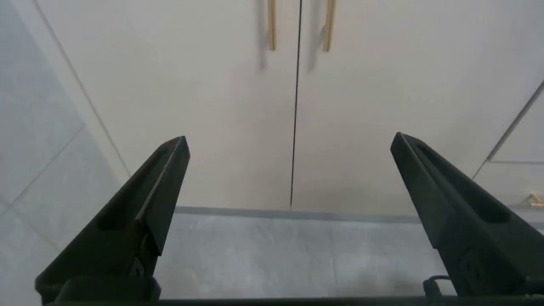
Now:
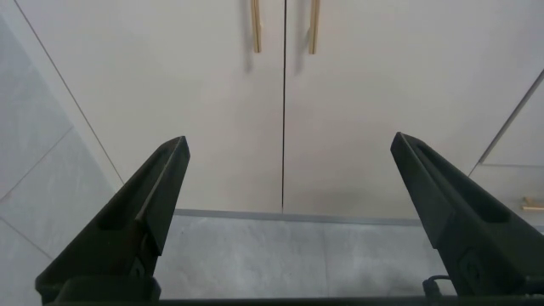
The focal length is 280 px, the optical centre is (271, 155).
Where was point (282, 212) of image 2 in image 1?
[290, 210]
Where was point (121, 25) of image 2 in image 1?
[137, 23]
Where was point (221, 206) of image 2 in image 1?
[229, 203]
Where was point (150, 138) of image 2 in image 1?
[161, 135]
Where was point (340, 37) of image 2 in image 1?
[353, 36]
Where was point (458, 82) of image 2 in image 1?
[469, 80]
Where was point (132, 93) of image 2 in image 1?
[145, 90]
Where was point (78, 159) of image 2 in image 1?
[90, 156]
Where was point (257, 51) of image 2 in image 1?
[273, 49]
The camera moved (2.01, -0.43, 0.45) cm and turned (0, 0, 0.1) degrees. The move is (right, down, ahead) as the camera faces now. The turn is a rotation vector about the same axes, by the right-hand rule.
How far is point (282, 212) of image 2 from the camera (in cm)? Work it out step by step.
In image 1: (290, 210)
Lens distortion: small
Corrected for the turn = (290, 210) rotated by (0, 0, -0.1) degrees = (290, 210)
Shift in x = 290 - 282 = 8 px, too small to triangulate
Depth: about 69.0 cm
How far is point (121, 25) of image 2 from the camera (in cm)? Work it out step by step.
In image 1: (137, 23)
Lens distortion: small
Corrected for the turn = (137, 23) rotated by (0, 0, -0.1) degrees = (137, 23)
Shift in x = 137 - 121 = 16 px
Pixels from centre = 137 - 271 = -134 px
Depth = (focal length * move right - pixels from centre * move ahead) / shift = (280 * 2.01 - (-134) * 0.45) / 16 = (562.8 - (-60.3)) / 16 = 623.1 / 16 = 38.9 cm
